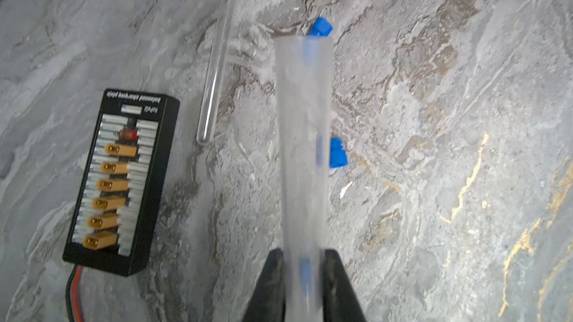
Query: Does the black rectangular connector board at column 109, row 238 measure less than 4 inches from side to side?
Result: yes
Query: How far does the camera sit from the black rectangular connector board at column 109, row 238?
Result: roughly 8.1 inches
